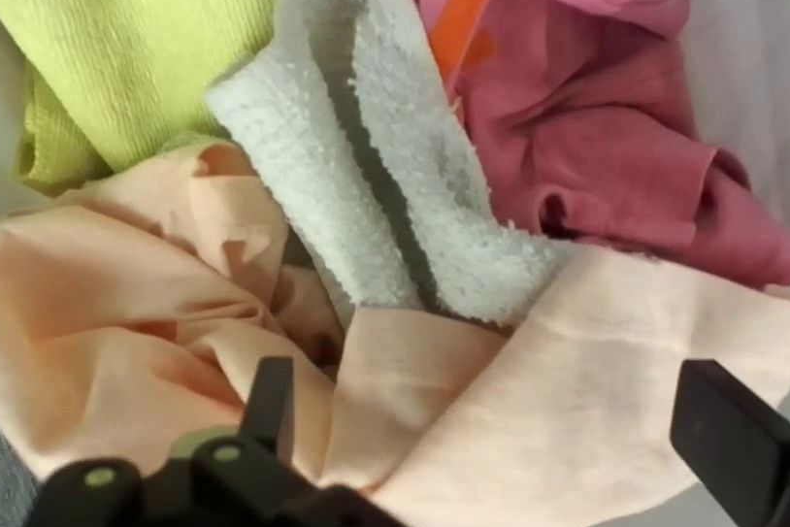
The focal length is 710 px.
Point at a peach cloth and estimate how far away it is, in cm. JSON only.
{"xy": [131, 297], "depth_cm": 23.8}
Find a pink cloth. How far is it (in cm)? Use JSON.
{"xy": [606, 176], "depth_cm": 20.1}
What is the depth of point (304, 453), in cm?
19.3
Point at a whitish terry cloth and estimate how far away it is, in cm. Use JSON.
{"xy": [334, 113], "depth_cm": 18.1}
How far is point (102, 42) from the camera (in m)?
0.213
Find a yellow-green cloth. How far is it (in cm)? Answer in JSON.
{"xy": [131, 8], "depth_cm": 21.5}
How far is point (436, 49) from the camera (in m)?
0.185
